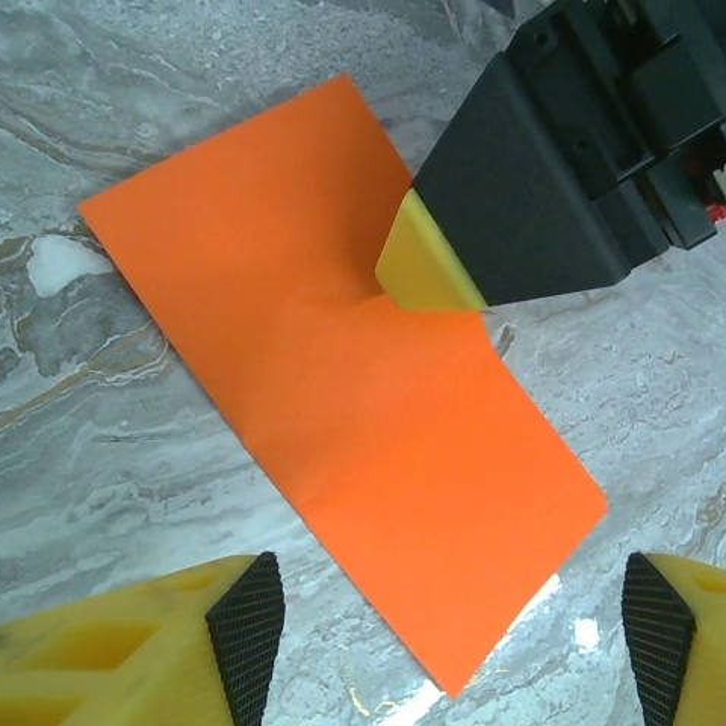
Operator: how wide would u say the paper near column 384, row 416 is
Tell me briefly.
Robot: 95 mm wide.
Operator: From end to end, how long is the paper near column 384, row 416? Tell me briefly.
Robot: Maybe 194 mm.
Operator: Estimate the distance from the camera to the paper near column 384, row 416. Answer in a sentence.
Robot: The paper near column 384, row 416 sits about 207 mm away.
